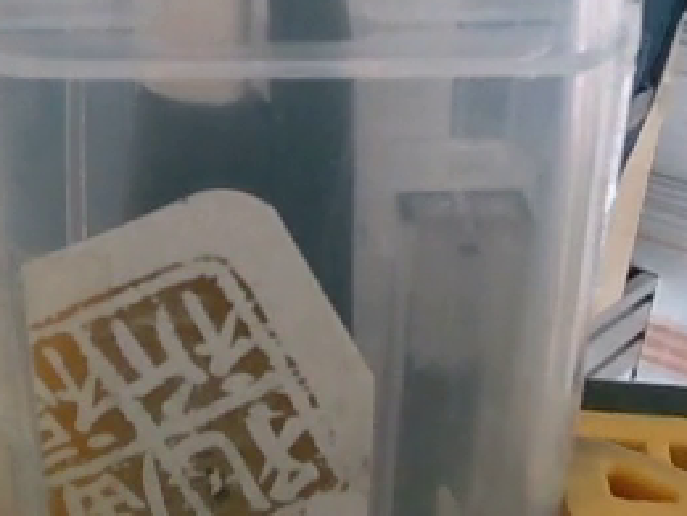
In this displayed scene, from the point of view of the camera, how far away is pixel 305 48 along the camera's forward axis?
0.06 meters

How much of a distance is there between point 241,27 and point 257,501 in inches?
1.24

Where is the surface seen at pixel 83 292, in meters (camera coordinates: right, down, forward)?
(-0.017, 0.002, 0.067)

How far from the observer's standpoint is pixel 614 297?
70.1 cm

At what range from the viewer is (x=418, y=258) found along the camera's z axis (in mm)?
68

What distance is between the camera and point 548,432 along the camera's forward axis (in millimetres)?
76

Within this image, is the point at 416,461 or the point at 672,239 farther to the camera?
the point at 672,239

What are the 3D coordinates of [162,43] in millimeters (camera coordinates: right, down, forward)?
(-11, -14, 64)

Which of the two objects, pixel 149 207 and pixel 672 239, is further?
pixel 672 239

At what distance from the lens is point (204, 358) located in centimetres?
6.8

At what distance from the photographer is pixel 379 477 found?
7.2 centimetres

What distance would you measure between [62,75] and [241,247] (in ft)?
0.05

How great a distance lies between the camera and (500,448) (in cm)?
7.4

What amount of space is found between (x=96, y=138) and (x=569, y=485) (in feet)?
0.15

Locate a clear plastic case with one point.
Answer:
(270, 19)

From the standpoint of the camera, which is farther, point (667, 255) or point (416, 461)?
point (667, 255)

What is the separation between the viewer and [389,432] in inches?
2.81
